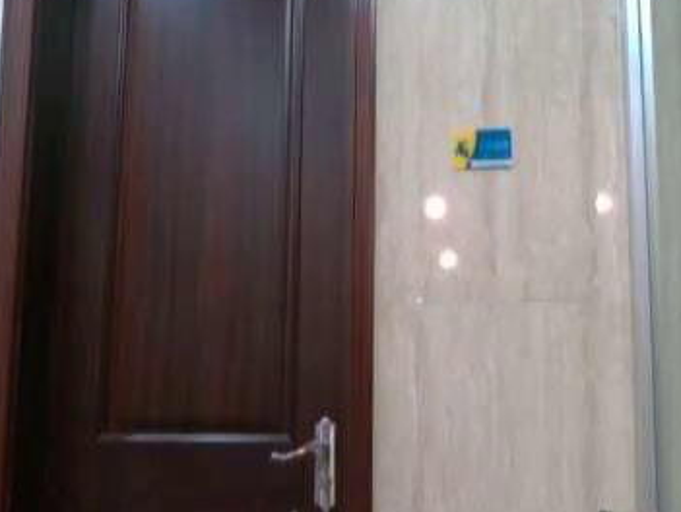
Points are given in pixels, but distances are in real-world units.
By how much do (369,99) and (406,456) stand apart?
22.49 inches

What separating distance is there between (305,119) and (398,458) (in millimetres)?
636

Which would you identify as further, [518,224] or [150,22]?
[150,22]

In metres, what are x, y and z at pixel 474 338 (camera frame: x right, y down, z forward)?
(0.274, 0.126, 1.255)

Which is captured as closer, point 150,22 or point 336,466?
point 336,466

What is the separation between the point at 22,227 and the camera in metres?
1.48

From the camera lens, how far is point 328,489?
134.6 centimetres

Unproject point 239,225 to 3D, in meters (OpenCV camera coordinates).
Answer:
(-0.227, -0.049, 1.501)

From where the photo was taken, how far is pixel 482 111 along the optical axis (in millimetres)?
1339

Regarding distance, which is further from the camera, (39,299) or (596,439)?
(39,299)

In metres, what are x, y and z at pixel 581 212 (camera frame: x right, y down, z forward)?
(0.497, -0.069, 1.259)

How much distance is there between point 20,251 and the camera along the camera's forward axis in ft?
4.82

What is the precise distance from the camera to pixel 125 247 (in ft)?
5.08

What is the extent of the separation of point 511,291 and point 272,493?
2.004ft

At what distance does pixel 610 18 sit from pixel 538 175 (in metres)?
0.31

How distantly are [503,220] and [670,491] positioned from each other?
0.52 meters

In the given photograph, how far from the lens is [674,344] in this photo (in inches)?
45.01

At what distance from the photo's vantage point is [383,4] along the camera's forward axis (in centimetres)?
142.8

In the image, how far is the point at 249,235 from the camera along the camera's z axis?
1.49 metres

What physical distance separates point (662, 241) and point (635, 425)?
27.9cm

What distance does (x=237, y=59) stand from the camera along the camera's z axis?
5.160 ft
